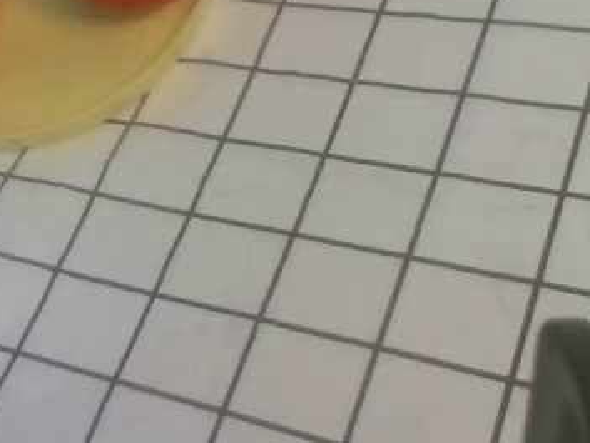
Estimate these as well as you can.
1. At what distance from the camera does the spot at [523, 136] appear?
The spot at [523, 136] sits about 42.4 centimeters away.
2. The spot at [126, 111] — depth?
I'd estimate 48.7 centimeters.
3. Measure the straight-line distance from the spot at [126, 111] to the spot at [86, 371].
Roughly 13.6 centimeters.
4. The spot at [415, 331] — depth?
39.2 centimeters.
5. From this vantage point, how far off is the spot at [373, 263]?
Somewhere near 41.1 centimeters.
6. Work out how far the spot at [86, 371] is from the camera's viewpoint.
Depth: 41.6 centimeters.
